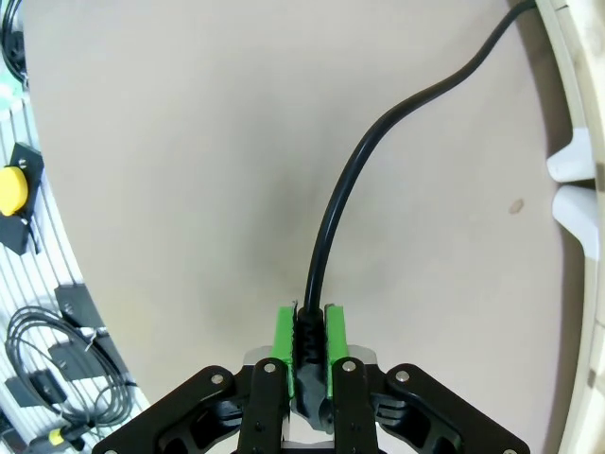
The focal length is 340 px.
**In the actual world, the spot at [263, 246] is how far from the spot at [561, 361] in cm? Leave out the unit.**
33.9

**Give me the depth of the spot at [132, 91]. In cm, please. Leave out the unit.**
21.0

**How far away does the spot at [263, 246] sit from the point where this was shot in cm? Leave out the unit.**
23.9

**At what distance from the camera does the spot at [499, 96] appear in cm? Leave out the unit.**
21.8

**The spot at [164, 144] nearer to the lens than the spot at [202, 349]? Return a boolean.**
true

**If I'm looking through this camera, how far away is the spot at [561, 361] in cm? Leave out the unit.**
28.0

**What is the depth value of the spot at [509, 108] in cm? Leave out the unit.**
22.0

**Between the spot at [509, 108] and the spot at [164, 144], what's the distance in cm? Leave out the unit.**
26.1

